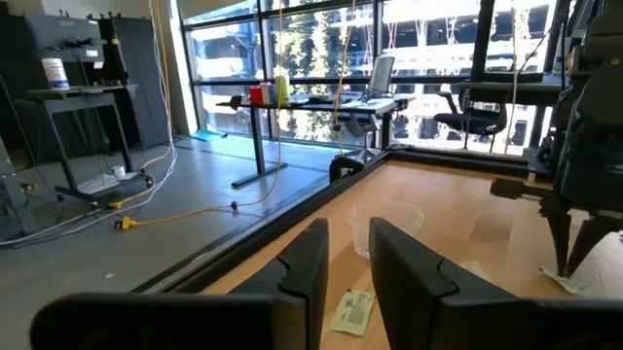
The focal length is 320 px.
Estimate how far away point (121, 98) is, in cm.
303.4
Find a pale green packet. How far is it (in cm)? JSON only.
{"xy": [348, 321], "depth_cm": 31.1}
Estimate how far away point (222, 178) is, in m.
3.17
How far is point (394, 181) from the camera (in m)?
0.66
